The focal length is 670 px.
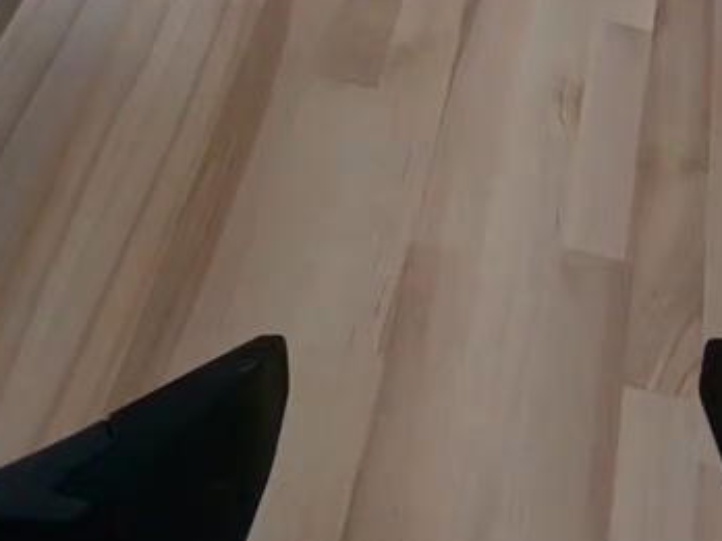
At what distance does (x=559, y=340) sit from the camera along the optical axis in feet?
1.278

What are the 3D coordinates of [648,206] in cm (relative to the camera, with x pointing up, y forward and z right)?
(4.2, 42.1, 18.9)

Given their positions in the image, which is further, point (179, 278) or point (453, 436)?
point (179, 278)

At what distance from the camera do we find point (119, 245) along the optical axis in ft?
1.357

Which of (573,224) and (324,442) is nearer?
(324,442)

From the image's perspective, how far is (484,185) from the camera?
1.402 ft

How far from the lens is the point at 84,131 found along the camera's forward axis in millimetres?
442

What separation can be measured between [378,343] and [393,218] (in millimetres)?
80

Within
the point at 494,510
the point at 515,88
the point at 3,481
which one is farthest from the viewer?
the point at 515,88

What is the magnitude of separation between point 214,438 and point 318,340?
12.18 inches

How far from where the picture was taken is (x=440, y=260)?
40.9 centimetres

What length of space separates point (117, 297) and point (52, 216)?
0.220ft

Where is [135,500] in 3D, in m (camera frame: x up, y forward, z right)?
(-0.022, 0.066, -0.021)

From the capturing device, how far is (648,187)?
42.6 centimetres

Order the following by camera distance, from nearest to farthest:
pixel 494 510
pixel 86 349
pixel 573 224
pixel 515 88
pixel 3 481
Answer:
pixel 3 481, pixel 494 510, pixel 86 349, pixel 573 224, pixel 515 88

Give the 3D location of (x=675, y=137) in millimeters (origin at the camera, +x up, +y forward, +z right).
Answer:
(92, 440, 218)

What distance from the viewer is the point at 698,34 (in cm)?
47.3

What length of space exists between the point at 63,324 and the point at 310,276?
0.454 feet

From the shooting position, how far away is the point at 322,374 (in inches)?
15.12

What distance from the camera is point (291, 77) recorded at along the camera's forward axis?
45.7 centimetres

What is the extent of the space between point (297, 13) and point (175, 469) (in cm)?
45.2

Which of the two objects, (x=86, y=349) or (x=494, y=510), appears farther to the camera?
(x=86, y=349)

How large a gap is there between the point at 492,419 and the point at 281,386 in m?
0.287
